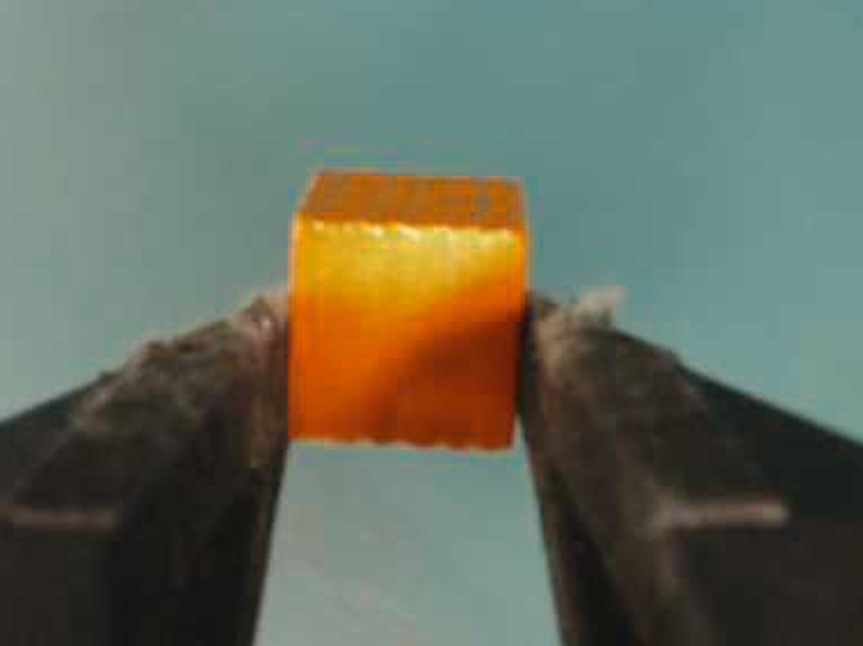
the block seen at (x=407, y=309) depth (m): 0.144
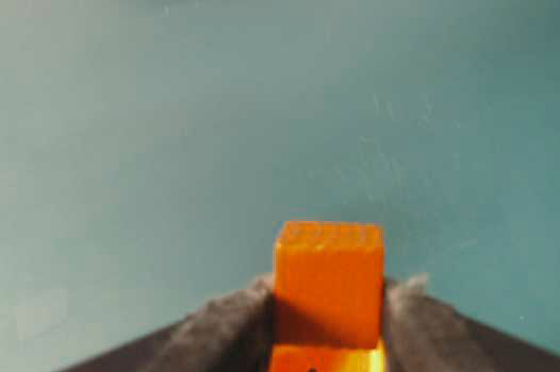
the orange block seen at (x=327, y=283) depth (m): 0.137
